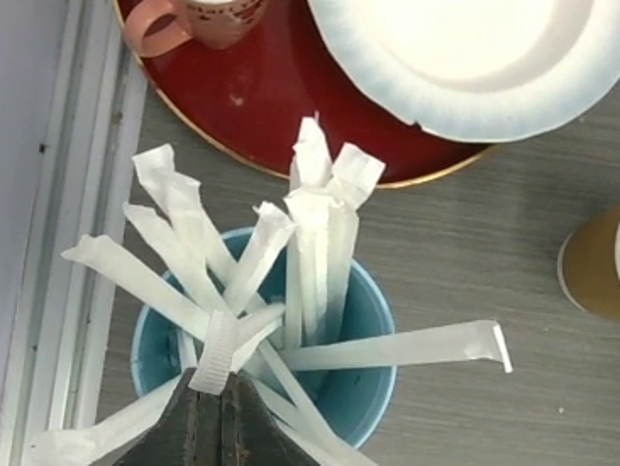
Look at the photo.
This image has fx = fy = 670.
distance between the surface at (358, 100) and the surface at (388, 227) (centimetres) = 8
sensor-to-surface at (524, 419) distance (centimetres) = 43
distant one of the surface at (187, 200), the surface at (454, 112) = surface at (454, 112)
